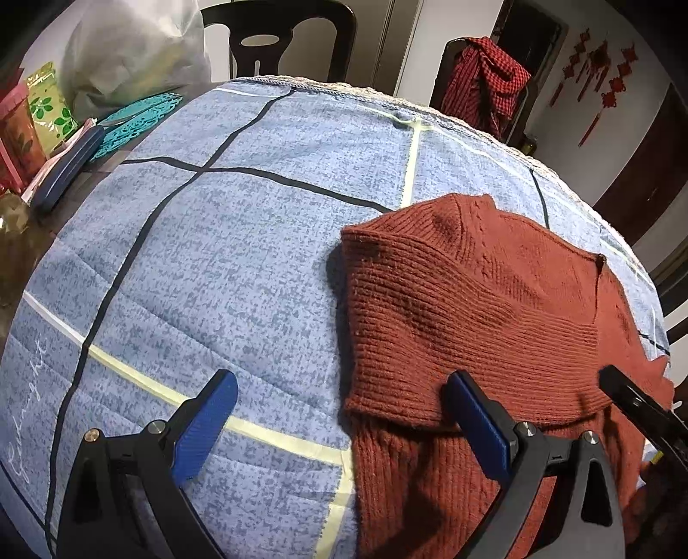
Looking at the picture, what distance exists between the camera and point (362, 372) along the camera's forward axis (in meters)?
0.107

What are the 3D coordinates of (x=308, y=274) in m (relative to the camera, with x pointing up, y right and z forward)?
(0.012, -0.017, 0.143)

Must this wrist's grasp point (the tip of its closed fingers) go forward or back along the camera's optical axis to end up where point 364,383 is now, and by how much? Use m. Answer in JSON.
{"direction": "back", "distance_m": 0.025}

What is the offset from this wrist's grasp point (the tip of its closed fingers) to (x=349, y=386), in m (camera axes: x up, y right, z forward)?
(-0.007, 0.005, -0.013)

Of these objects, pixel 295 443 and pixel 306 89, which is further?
pixel 306 89

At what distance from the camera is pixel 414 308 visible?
0.379 feet

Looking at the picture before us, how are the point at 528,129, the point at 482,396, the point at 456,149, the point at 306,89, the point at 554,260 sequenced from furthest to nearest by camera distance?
1. the point at 528,129
2. the point at 306,89
3. the point at 456,149
4. the point at 554,260
5. the point at 482,396

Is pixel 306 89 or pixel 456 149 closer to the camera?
pixel 456 149

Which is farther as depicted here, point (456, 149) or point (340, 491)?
point (456, 149)

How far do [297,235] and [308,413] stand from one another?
9.9cm

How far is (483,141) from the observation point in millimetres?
252

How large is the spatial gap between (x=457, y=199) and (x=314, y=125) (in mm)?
151

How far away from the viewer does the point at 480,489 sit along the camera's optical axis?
0.091 metres

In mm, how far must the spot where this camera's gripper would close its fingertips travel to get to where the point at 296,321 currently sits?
31

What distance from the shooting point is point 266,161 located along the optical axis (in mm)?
182

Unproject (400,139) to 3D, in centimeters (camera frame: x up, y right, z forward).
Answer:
(16.0, 6.2, 23.2)

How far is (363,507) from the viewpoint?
8.8 centimetres

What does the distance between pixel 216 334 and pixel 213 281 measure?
0.030 m

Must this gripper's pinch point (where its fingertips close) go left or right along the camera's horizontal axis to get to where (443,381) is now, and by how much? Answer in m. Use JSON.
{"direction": "right", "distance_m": 0.047}

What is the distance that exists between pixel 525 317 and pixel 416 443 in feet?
0.354

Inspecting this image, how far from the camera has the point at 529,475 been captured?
0.138 feet

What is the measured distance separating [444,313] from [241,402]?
3.98 inches

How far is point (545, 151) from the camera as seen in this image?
5.907 ft

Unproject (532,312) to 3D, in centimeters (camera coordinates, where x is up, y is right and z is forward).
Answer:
(-1.1, 13.2, 14.6)

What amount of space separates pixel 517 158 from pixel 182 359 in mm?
398

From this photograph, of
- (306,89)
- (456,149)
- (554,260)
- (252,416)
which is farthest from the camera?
(306,89)

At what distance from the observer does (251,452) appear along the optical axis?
9.5 cm
